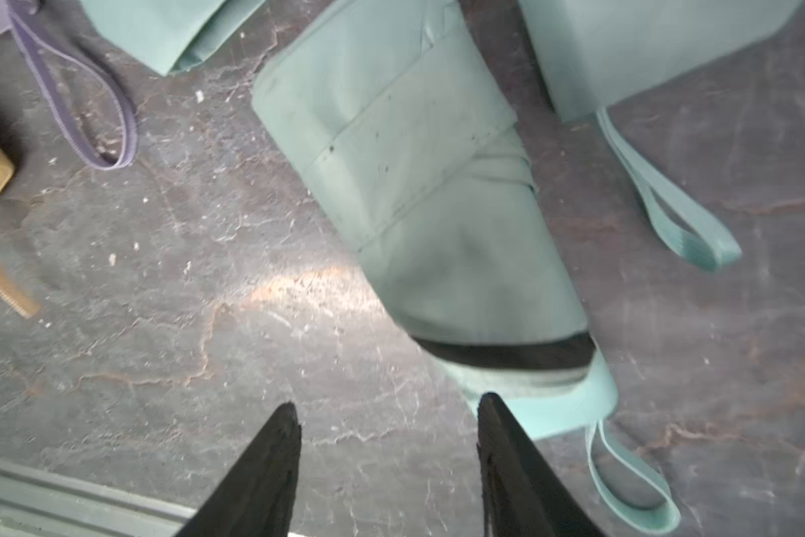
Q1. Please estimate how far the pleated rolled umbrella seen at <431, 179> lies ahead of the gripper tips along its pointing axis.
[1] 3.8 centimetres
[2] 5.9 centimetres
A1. 1

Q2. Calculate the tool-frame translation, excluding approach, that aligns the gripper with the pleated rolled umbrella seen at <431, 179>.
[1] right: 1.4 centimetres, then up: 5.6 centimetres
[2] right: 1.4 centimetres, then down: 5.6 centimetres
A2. 1

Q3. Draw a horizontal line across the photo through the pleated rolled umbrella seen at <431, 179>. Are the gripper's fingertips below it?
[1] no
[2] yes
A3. 2

